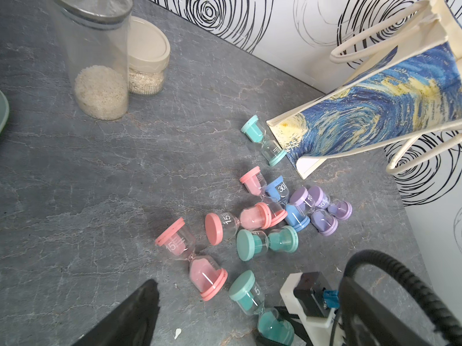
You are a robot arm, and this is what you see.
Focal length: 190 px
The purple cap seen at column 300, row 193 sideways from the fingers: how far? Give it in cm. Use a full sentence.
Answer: The lateral shift required before the jaws line up with the purple cap seen at column 300, row 193 is 10.7 cm right.
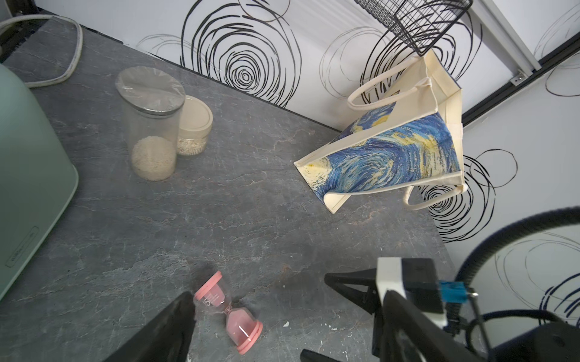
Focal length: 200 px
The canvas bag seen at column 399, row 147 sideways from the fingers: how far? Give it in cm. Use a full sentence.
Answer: The lateral shift required before the jaws line up with the canvas bag seen at column 399, row 147 is 21.3 cm right.
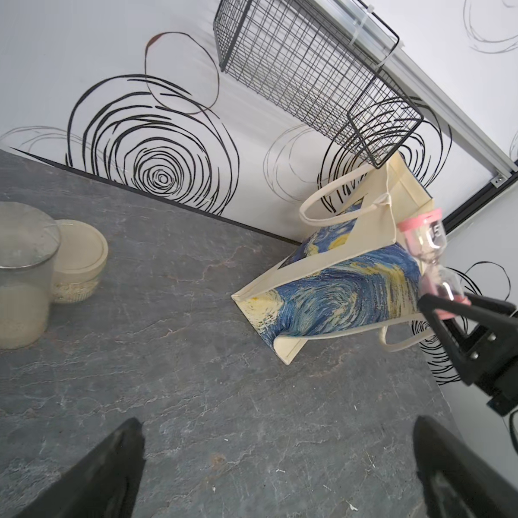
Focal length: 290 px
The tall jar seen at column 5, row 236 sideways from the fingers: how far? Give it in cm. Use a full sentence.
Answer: The lateral shift required before the jaws line up with the tall jar seen at column 5, row 236 is 22.9 cm left.
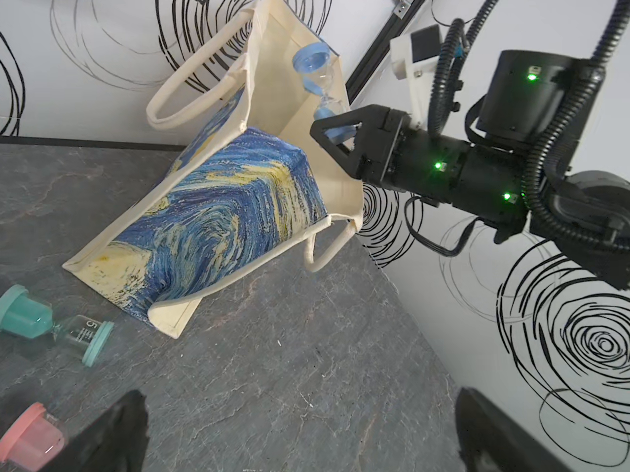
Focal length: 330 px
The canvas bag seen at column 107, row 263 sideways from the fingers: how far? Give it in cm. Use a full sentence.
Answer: The lateral shift required before the jaws line up with the canvas bag seen at column 107, row 263 is 23.6 cm left.
